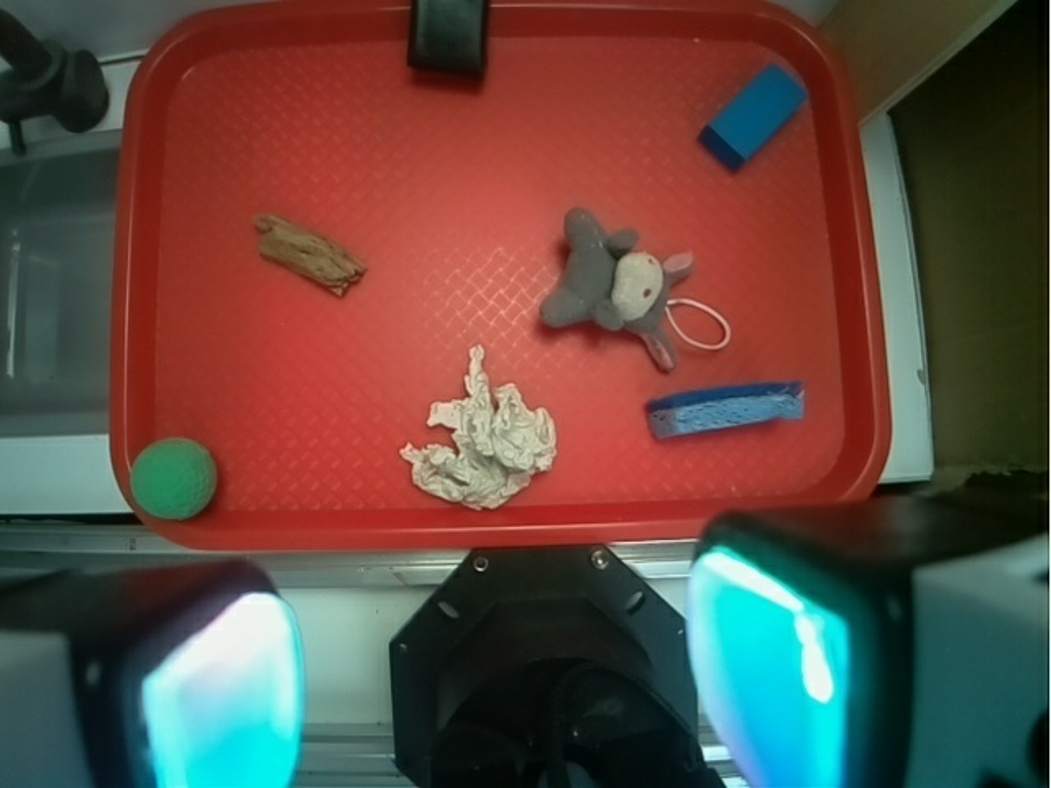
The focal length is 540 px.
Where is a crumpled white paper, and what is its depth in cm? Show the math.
Position in the image: (480, 440)
Opposite edges: (428, 492), (521, 397)
Apparent span = sqrt((521 - 428)**2 + (492 - 397)**2) = 133 px
True span ~ 6.7 cm
Distance from the camera = focal length * true span / apparent span = 540 * 6.7 / 133 = 27.2 cm
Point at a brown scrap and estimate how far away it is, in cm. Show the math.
Position in the image: (309, 253)
Opposite edges: (295, 274), (316, 233)
Apparent span = sqrt((316 - 295)**2 + (274 - 233)**2) = 46 px
True span ~ 2.4 cm
Distance from the camera = focal length * true span / apparent span = 540 * 2.4 / 46 = 28.2 cm
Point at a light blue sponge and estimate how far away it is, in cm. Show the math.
Position in the image: (723, 409)
Opposite edges: (647, 419), (803, 396)
Apparent span = sqrt((803 - 647)**2 + (419 - 396)**2) = 158 px
True span ~ 7.9 cm
Distance from the camera = focal length * true span / apparent span = 540 * 7.9 / 158 = 27.0 cm
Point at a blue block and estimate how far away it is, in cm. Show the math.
Position in the image: (754, 115)
Opposite edges: (735, 97), (775, 137)
Apparent span = sqrt((775 - 735)**2 + (137 - 97)**2) = 57 px
True span ~ 3.1 cm
Distance from the camera = focal length * true span / apparent span = 540 * 3.1 / 57 = 29.4 cm
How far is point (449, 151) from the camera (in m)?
0.29
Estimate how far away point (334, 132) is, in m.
0.29
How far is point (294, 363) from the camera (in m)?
0.28
